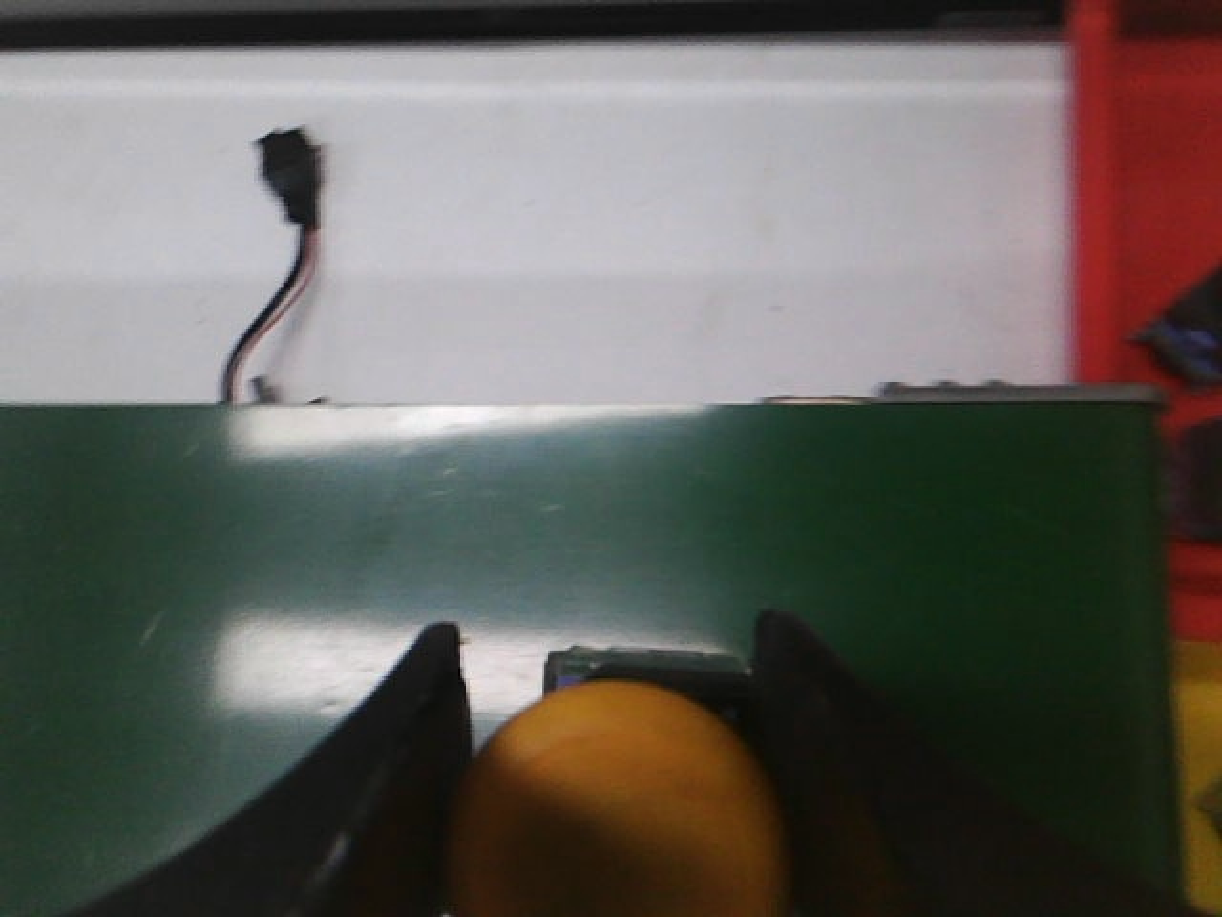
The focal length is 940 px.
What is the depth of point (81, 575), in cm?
28.5
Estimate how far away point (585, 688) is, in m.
0.106
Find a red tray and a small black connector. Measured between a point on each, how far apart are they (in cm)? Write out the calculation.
Red tray: at (1148, 58), depth ≈ 35.9 cm
Small black connector: at (291, 157), depth ≈ 38.1 cm
Difference in the image plane ≈ 33.4 cm
Depth difference = 38.1 - 35.9 = 2.2 cm
Straight-line distance = √(difference in the image plane² + depth difference²) = √(33.4² + 2.2²) = 33.5 cm
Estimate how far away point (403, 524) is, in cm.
27.7
